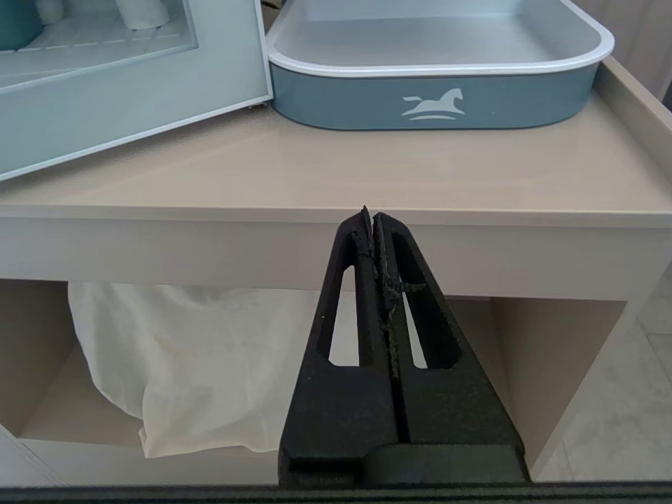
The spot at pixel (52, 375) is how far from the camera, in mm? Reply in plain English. Its depth is about 810 millimetres.
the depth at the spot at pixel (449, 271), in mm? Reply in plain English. The camera is 388 millimetres from the spot at pixel (449, 271).
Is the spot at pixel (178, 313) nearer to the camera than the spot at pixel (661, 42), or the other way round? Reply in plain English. The spot at pixel (178, 313) is closest.
